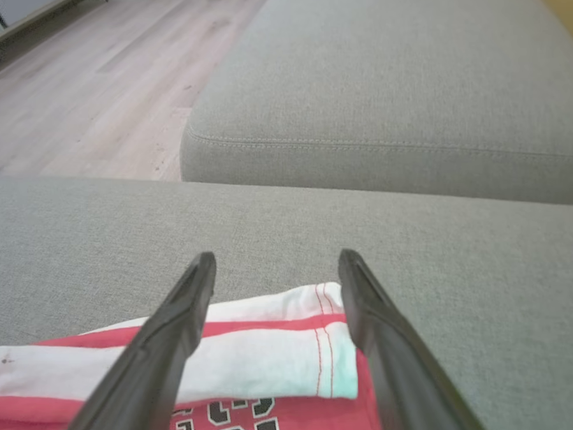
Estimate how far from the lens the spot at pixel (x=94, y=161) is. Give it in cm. Its depth is about 99.9 centimeters.
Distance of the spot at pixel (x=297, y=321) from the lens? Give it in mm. It's 167 millimeters away.
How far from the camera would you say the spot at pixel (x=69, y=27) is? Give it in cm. Estimated at 205.7 centimeters.
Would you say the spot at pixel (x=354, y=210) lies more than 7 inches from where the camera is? Yes
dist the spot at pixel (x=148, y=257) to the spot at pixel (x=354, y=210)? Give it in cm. About 16.4 centimeters.
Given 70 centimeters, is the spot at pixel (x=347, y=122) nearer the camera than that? Yes
